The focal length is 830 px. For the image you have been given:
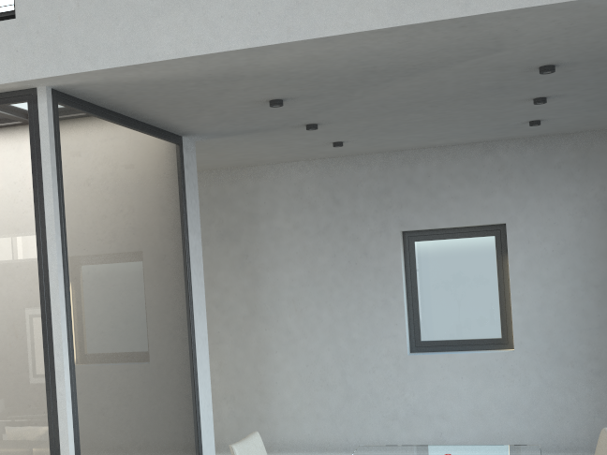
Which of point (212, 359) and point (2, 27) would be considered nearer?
point (2, 27)

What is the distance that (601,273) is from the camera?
699 centimetres

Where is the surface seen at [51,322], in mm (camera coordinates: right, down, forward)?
(-1239, 467, 4014)

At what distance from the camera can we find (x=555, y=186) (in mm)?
7103

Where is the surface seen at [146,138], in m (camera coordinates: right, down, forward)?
(-0.99, -0.56, 5.22)

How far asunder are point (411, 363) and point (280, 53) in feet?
13.7

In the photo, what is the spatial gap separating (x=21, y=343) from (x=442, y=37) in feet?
8.15

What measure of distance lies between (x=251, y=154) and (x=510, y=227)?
7.49ft

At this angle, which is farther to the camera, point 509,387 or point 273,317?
point 273,317

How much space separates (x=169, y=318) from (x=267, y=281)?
2.39 m

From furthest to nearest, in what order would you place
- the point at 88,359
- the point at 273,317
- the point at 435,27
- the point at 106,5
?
the point at 273,317 > the point at 88,359 > the point at 106,5 > the point at 435,27

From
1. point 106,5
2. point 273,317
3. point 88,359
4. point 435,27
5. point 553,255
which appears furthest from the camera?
point 273,317

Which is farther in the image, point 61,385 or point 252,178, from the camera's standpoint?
point 252,178

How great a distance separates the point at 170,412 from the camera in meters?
5.21

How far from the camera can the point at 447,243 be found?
295 inches

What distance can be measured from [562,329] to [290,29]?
174 inches

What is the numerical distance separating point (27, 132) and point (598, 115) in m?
4.15

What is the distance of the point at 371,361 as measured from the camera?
7.41 meters

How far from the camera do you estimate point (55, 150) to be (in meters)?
4.10

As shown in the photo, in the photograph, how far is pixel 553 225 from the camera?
709 centimetres

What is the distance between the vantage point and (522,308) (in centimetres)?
713

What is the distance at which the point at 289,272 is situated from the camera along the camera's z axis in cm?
761

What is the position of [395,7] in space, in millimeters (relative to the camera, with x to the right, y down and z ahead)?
(379, -912, 3520)
